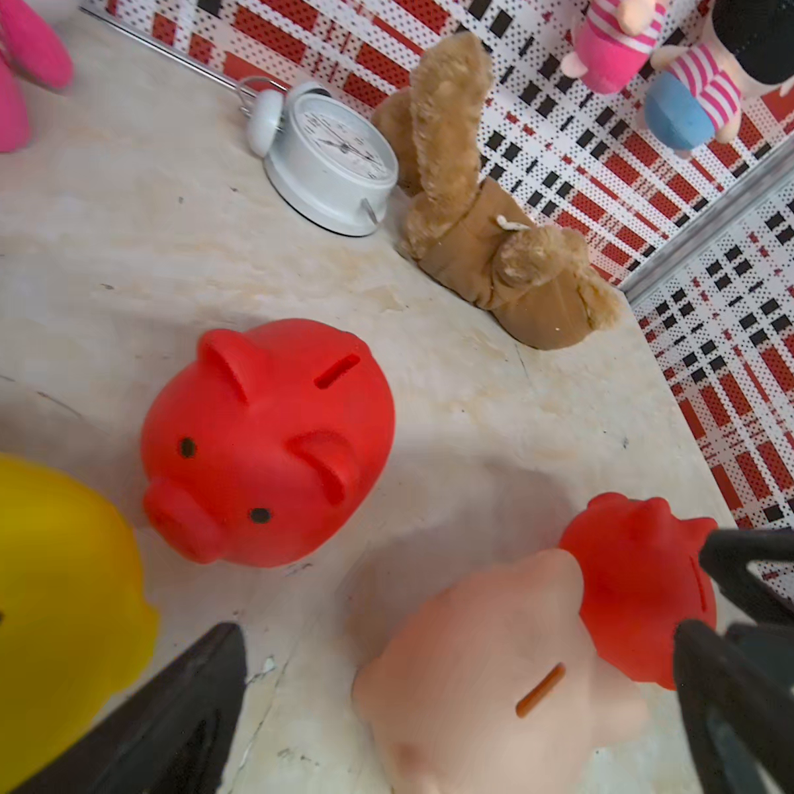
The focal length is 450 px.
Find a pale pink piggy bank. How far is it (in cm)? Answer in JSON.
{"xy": [491, 699], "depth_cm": 18.1}
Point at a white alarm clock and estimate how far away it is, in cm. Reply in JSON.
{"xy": [327, 155], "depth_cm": 36.8}
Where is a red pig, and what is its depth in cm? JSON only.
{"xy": [270, 425], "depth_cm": 17.6}
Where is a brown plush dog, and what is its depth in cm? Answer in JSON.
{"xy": [517, 268], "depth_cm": 38.7}
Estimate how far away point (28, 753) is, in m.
0.117
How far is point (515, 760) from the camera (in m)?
0.175
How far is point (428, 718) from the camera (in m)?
0.182
